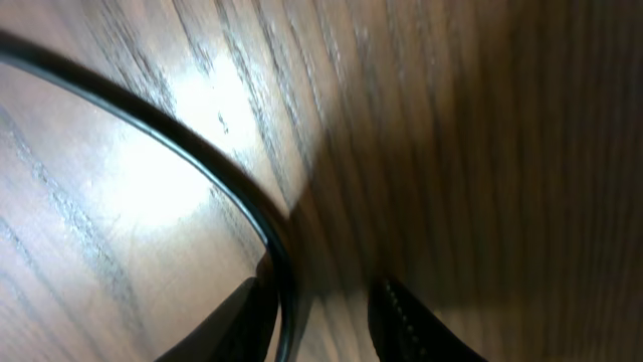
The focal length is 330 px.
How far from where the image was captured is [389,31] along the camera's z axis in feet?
0.214

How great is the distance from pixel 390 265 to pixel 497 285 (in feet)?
0.101

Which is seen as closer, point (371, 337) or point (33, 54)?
point (33, 54)

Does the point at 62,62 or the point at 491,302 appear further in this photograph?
the point at 491,302

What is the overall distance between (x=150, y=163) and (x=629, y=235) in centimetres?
12.2

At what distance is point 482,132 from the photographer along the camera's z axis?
73 mm

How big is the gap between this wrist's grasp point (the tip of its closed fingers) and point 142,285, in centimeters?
5.5

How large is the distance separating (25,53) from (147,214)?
4.5 centimetres

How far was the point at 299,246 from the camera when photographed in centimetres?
8.9

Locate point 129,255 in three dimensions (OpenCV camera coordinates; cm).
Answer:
(-5.7, 2.2, 9.5)

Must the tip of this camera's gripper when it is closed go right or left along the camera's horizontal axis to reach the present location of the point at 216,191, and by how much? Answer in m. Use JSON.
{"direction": "left", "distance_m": 0.027}

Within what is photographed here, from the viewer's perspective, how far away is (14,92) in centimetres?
7.6

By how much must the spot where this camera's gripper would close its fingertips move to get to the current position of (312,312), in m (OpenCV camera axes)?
(-0.002, 0.006, 0.005)

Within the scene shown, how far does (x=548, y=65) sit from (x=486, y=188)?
29mm

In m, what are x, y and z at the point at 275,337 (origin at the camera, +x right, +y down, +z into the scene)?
(-0.016, 0.051, 0.106)

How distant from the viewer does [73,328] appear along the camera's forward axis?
0.363 feet

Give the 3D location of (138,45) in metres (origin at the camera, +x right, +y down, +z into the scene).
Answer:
(-0.040, -0.029, 0.069)

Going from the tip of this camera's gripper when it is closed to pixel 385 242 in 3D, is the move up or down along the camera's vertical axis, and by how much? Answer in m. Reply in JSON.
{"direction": "up", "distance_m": 0.017}

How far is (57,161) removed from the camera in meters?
0.083

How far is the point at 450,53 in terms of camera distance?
6.6 cm

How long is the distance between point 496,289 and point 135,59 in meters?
0.108

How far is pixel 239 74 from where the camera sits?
0.071 m

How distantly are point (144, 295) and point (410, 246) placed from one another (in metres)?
0.083

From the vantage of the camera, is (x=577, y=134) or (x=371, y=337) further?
(x=371, y=337)

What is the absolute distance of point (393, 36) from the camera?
0.066m
